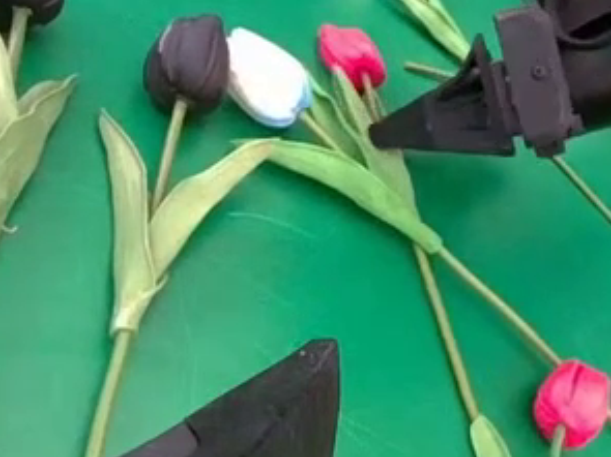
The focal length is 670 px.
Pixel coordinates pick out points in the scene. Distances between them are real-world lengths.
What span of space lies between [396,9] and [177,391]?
375mm

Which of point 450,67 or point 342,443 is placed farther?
point 450,67

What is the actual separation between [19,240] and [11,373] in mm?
47

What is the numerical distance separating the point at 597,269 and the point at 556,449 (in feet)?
0.601

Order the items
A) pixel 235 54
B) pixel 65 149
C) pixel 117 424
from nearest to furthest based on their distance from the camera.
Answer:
pixel 117 424 → pixel 65 149 → pixel 235 54

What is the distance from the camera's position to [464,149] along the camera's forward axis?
0.334 m

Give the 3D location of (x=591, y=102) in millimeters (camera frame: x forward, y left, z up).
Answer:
(306, -136, 61)

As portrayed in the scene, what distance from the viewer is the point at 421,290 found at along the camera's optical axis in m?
0.315

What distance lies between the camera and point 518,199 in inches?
16.65

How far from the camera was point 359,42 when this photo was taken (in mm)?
403

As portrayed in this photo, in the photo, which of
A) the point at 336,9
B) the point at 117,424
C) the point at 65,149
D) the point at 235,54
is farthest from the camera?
the point at 336,9

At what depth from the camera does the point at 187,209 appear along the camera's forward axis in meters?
0.253

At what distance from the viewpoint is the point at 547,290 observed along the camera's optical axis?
1.227 feet

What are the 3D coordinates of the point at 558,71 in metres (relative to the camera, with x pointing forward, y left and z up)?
(0.258, -0.101, 0.063)

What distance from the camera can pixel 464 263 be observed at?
34.7 cm

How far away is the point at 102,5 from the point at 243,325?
17.2 cm

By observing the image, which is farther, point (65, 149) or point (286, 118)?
point (286, 118)

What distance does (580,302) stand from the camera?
0.382 meters

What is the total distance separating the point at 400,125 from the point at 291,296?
12.2cm

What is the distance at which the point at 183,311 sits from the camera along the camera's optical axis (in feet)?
0.794

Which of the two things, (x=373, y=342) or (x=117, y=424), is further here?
(x=373, y=342)

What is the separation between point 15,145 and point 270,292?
10.0 centimetres

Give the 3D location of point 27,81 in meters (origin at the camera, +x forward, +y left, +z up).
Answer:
(0.274, 0.103, 0.055)
